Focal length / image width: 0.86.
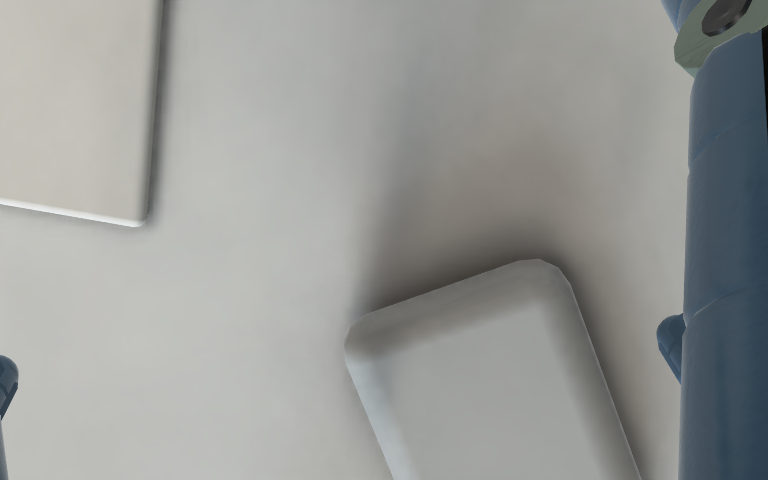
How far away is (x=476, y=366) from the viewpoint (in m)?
0.236

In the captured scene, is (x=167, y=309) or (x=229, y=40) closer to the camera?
(x=229, y=40)

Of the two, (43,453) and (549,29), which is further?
(43,453)

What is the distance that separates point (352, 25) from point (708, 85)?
20.0cm

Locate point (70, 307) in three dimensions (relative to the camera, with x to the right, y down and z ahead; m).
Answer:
(-0.135, 0.029, 0.285)

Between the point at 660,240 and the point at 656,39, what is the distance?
0.073m

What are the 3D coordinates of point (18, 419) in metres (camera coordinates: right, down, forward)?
(-0.165, 0.081, 0.299)

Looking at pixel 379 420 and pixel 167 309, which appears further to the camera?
pixel 167 309

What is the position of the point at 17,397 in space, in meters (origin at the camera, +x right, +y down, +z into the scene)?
(-0.164, 0.071, 0.297)

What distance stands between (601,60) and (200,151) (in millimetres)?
158

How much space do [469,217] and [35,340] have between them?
0.644 feet

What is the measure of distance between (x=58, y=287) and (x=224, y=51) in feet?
0.410

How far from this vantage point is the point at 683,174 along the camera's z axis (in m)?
0.244

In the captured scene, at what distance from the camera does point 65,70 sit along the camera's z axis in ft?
0.841

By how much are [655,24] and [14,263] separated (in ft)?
0.902

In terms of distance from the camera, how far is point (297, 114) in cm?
25.8

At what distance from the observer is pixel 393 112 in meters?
0.254

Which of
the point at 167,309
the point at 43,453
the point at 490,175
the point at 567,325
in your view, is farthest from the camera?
the point at 43,453

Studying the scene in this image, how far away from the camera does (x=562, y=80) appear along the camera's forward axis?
24.4 cm

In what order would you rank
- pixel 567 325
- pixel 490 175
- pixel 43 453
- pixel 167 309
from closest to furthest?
pixel 567 325, pixel 490 175, pixel 167 309, pixel 43 453

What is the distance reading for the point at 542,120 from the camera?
0.247m

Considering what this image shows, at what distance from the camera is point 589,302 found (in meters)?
0.257

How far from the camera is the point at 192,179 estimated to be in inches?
10.56
